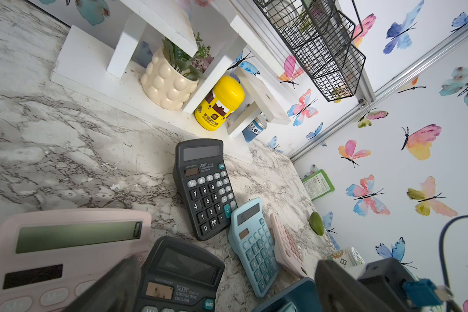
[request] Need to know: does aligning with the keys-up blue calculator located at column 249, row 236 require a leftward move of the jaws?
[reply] No.
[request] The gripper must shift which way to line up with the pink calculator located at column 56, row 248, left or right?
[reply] Left.
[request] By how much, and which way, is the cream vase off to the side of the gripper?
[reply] 0.113m to the left.
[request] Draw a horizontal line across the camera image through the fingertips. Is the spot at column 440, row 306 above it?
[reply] No.
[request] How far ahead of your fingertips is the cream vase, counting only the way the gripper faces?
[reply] 0.327m.
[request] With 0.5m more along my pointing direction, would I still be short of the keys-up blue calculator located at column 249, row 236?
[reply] No.
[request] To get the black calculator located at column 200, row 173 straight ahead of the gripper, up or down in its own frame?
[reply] Down.
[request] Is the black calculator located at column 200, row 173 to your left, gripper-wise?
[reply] Yes.
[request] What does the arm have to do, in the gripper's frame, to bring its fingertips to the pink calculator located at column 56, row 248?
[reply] 0.146m to the left, 0.049m down and 0.052m forward.
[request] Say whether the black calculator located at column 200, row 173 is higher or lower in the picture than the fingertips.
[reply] Higher.
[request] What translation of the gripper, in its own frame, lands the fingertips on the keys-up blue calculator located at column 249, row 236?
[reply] 0.044m to the right, 0.196m down and 0.200m forward.
